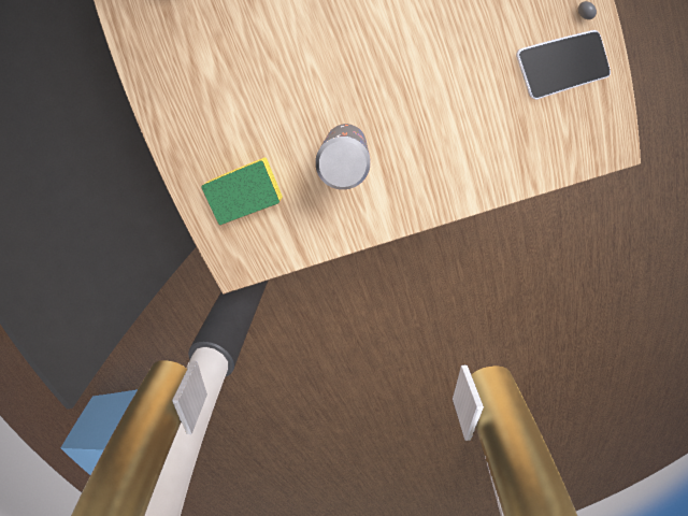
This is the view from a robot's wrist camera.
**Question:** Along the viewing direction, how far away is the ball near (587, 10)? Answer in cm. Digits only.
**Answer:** 32.4

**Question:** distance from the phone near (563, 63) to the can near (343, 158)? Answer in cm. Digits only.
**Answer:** 34.6

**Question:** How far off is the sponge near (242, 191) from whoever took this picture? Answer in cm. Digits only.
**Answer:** 45.9

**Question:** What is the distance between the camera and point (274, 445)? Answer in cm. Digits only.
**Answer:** 205.6

